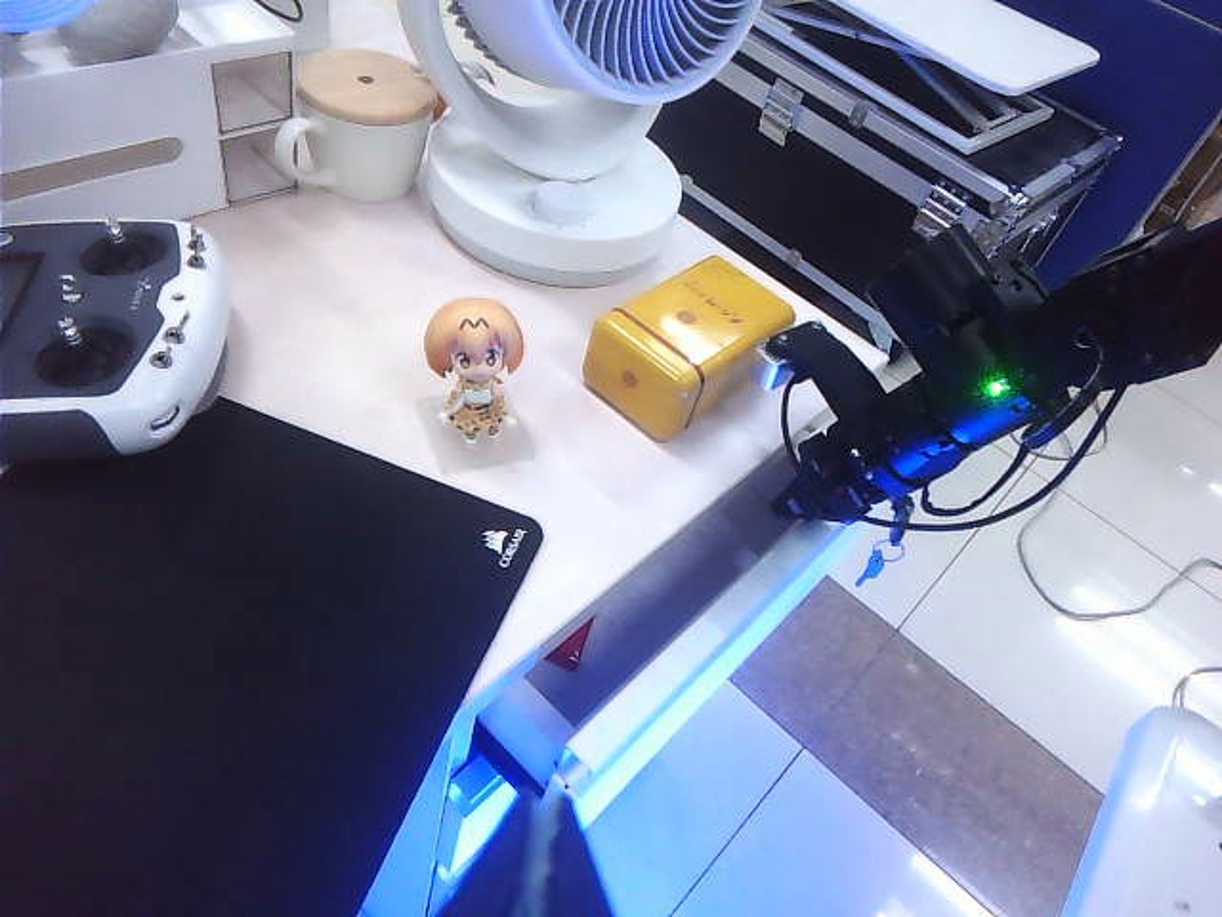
If a curtain were drawn across the photo starting from the left edge, would the mug be hidden before the centre is?
Options: yes | no
yes

Which direction of camera yaw, right or left, would take the mug farther from the middle of the image?
Options: right | left
right

